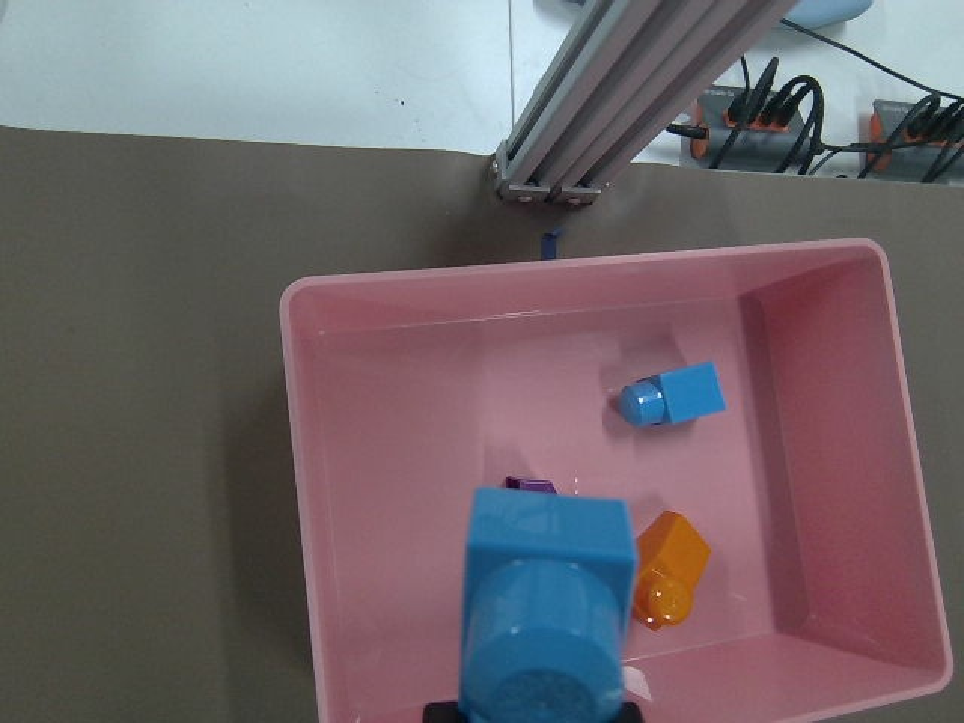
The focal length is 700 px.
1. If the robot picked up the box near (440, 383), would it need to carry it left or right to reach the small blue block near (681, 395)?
right
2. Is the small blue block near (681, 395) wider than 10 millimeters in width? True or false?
true
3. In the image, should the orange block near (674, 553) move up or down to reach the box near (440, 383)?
up
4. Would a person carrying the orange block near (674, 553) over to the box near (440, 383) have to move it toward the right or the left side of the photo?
left
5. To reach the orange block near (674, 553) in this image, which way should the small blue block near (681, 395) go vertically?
down
